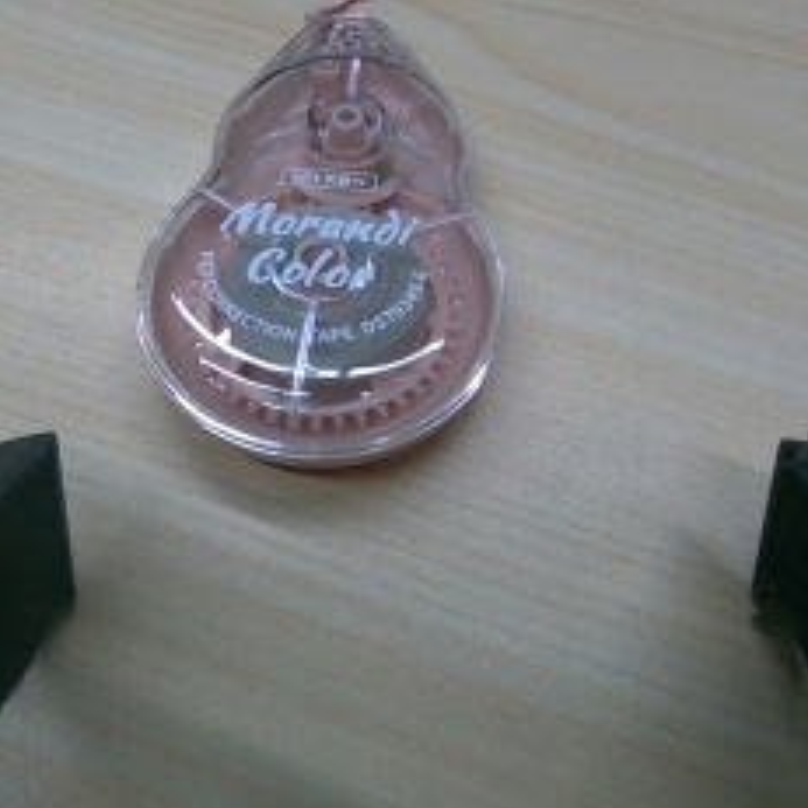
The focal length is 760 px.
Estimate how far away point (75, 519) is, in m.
0.105
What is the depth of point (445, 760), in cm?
9.1
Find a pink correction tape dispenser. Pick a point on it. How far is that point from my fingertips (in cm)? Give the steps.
Where the fingertips would meet: pixel (405, 460), depth ~ 11.2 cm
Pink correction tape dispenser: pixel (323, 267), depth ~ 10.4 cm
Ahead = object depth - fingertip depth = 10.4 - 11.2 = -0.8 cm
Right of the fingertips ~ -1.2 cm
Down from the fingertips ~ -2.7 cm
Straight-line distance = sqrt(ahead**2 + right**2 + down**2) = sqrt((-0.8)**2 + (-1.2)**2 + (-2.7)**2) = 3.1 cm
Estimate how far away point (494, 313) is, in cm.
11.2
